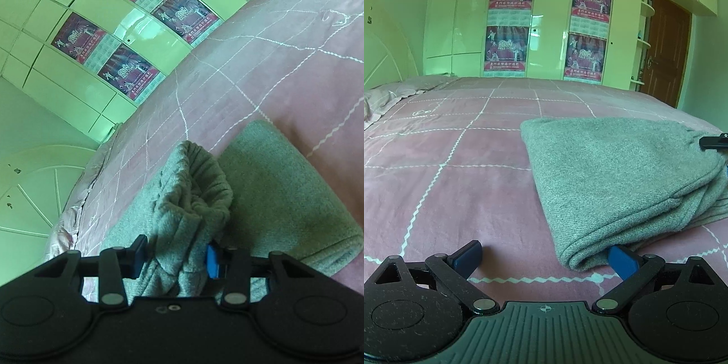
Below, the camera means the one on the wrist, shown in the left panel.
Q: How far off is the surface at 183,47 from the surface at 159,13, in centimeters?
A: 39.2 cm
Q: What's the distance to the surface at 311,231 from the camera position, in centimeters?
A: 11.4 cm
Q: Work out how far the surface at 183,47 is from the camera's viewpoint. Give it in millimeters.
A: 1588 mm
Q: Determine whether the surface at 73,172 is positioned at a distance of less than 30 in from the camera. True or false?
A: False
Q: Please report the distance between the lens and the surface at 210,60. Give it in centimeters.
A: 64.0 cm
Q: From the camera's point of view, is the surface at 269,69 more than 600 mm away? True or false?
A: False
